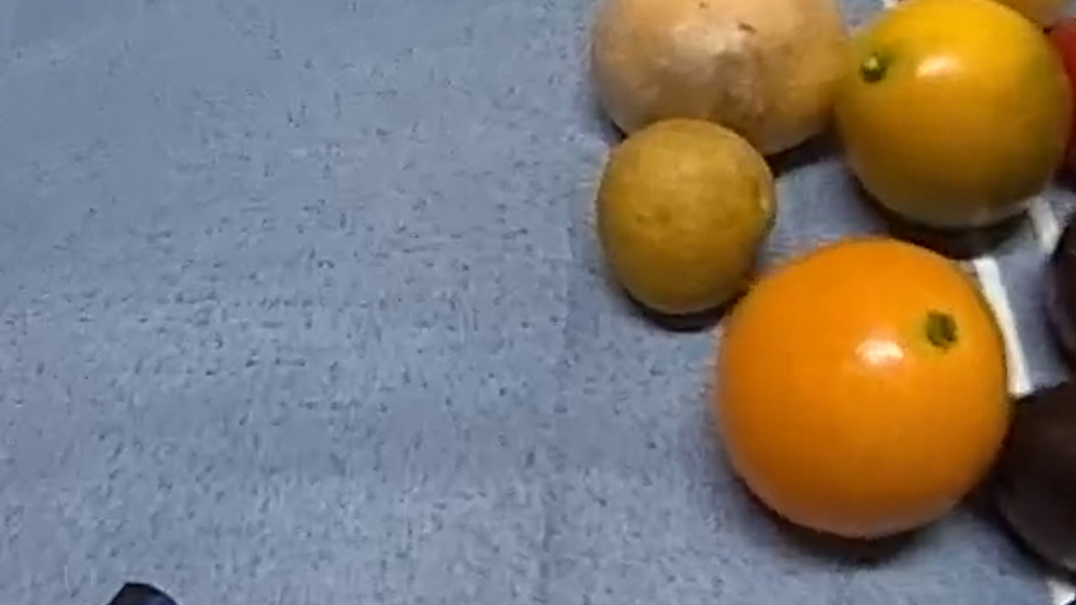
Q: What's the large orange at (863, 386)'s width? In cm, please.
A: 3.5 cm
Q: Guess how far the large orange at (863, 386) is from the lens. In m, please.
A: 0.116 m
